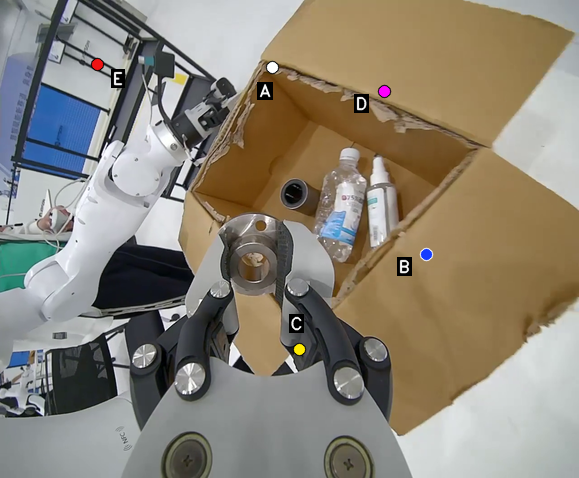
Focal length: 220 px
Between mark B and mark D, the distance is 6.2 in.
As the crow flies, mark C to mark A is 14.0 in.
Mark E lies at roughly 93.5 in from the camera.
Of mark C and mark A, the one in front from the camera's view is mark C.
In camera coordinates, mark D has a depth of 7.9 in.
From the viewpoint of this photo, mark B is 6.8 in away.
